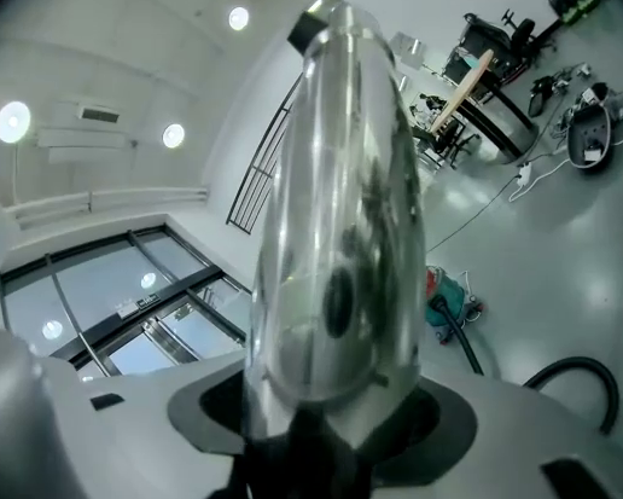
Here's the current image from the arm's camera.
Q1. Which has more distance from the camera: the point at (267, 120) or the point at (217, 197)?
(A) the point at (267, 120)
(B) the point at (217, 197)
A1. B

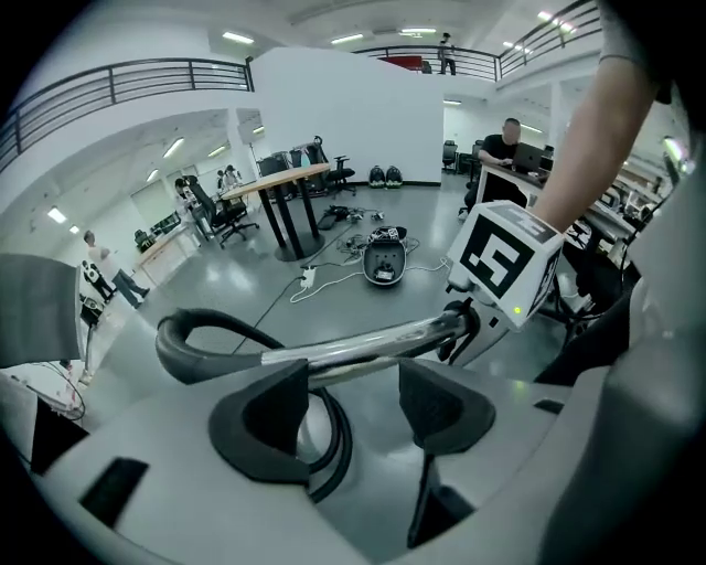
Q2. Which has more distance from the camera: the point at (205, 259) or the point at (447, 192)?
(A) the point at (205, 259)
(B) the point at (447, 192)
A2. B

